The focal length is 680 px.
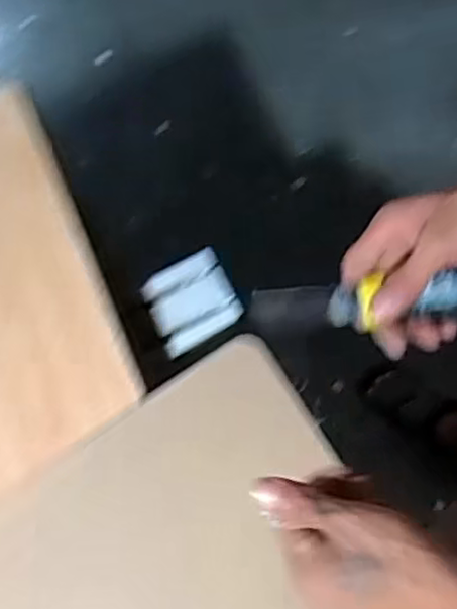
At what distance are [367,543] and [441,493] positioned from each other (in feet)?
3.56

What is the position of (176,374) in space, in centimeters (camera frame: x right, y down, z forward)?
(-4.5, 5.8, 62.5)

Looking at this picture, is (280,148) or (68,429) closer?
(68,429)

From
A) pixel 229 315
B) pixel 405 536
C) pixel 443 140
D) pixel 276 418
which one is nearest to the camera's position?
pixel 405 536

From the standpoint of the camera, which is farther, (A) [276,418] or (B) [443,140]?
(B) [443,140]

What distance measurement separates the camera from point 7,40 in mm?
1757

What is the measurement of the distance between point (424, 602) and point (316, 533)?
0.07m

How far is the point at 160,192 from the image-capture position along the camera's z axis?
1.66 meters

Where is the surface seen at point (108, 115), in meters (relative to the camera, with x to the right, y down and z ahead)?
(-0.300, -0.477, 1.668)

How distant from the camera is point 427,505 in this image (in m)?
1.41

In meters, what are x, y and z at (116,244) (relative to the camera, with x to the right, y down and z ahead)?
(-0.268, -0.152, 1.661)

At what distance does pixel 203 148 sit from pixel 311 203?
30.0 cm

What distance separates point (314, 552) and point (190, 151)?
1.35 m

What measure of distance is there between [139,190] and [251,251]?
0.31m

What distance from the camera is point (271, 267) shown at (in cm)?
168.1

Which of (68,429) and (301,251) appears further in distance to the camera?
(301,251)

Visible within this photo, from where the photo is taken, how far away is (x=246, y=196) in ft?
5.37

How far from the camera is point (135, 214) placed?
5.423ft

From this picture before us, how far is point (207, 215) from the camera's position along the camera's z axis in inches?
65.10

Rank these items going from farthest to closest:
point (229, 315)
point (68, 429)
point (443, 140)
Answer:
point (443, 140), point (229, 315), point (68, 429)

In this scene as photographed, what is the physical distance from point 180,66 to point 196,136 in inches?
7.78

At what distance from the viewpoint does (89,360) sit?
2.119 ft

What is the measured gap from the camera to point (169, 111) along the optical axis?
5.500 ft
